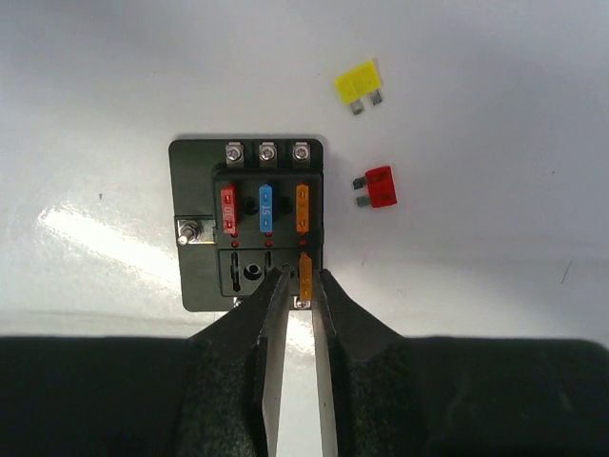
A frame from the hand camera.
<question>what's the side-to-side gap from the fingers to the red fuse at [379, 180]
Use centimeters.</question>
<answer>right 4.0 cm</answer>
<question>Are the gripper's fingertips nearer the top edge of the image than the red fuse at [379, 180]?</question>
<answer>no</answer>
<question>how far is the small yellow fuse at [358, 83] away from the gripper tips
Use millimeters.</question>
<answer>91 mm</answer>
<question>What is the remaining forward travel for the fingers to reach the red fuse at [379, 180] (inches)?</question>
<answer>2.0 in</answer>
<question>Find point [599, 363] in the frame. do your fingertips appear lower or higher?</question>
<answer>higher</answer>
